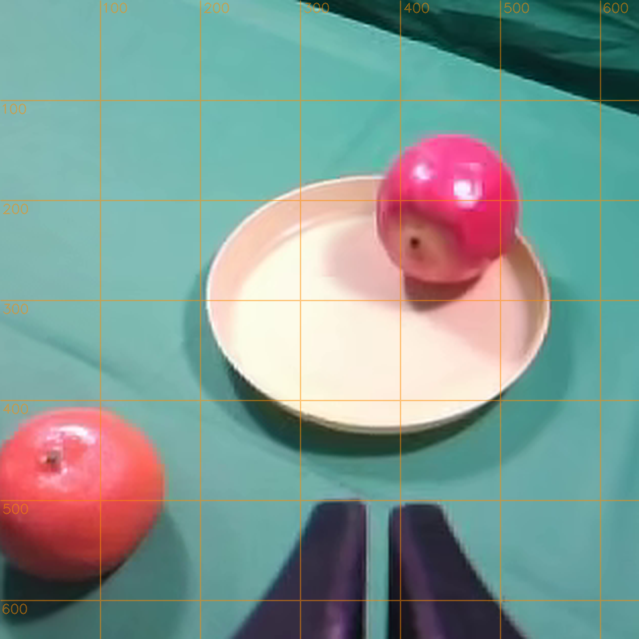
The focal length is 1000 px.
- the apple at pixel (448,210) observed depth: 49.4 centimetres
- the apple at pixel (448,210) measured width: 7.3 centimetres
